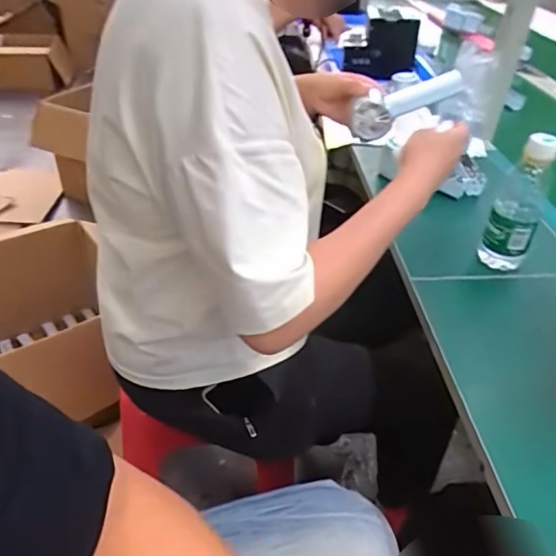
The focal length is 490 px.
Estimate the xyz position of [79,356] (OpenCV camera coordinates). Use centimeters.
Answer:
(-42.8, 17.1, 107.0)

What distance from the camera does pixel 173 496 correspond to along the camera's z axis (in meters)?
0.38

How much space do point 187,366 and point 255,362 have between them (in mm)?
89

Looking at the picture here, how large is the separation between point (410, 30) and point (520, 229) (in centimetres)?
92.4

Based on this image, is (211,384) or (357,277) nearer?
(357,277)

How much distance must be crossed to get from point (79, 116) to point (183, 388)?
145.0cm

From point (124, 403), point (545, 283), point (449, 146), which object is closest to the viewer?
point (449, 146)

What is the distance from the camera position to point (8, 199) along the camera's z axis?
209.3cm

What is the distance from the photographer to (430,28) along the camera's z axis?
214.5 centimetres

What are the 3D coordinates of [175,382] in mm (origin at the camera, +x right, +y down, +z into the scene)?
(-135, 138, 655)

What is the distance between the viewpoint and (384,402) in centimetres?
71.6

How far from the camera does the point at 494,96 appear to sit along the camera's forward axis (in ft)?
3.29

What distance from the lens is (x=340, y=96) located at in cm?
74.1

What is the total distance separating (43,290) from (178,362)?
3.293 ft

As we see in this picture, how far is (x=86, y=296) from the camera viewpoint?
4.798ft

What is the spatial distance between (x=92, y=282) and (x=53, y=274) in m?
0.11

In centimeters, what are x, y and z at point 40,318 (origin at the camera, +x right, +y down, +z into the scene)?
(-71.6, 12.1, 149.1)

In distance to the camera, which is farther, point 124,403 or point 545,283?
point 124,403

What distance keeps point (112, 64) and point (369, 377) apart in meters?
0.55

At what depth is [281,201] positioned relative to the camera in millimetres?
450

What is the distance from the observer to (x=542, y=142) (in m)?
0.58

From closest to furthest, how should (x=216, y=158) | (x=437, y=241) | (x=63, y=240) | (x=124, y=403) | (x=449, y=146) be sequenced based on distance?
1. (x=216, y=158)
2. (x=449, y=146)
3. (x=437, y=241)
4. (x=124, y=403)
5. (x=63, y=240)
